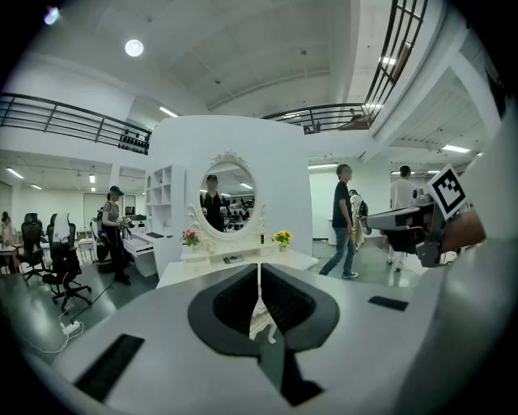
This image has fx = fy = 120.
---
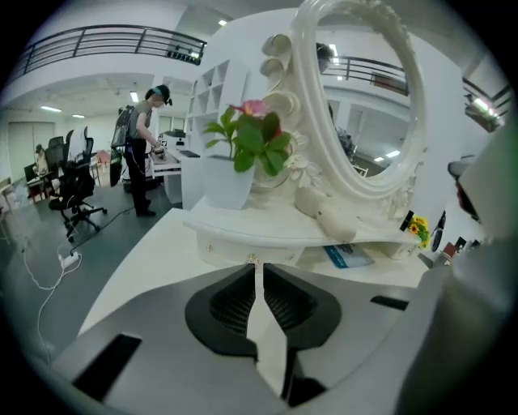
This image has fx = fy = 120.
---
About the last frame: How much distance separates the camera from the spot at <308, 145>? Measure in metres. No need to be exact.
Roughly 0.2 m from the viewpoint.
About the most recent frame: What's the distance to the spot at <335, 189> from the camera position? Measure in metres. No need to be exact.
0.3 m, roughly.
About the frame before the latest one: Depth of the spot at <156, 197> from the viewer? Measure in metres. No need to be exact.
1.9 m or so.
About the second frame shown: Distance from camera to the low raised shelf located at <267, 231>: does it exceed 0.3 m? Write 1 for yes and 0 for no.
0
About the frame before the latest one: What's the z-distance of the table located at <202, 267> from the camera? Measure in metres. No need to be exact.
0.7 m or so.
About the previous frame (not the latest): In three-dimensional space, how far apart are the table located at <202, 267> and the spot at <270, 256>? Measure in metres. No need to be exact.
Approximately 0.5 m.
